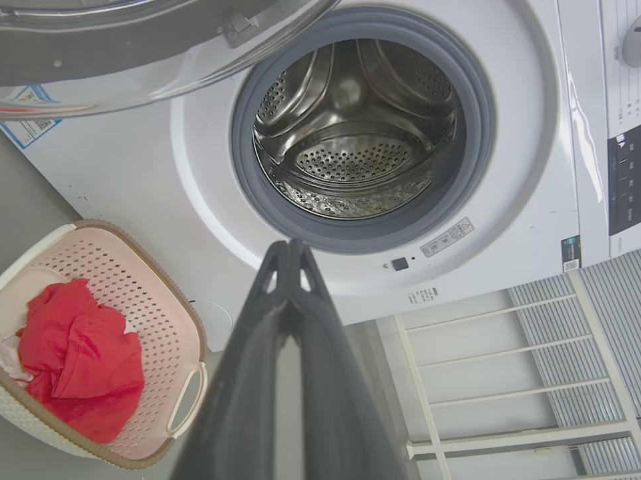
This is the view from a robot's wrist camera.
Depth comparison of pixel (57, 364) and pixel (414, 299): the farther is pixel (414, 299).
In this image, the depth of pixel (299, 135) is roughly 48.8 cm.
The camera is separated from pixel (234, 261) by 56.1 cm.
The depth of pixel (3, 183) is 45.0 cm.
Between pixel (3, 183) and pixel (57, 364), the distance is 29.6 cm.
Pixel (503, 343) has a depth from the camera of 180.3 cm.
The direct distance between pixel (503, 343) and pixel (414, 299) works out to 153.0 cm.
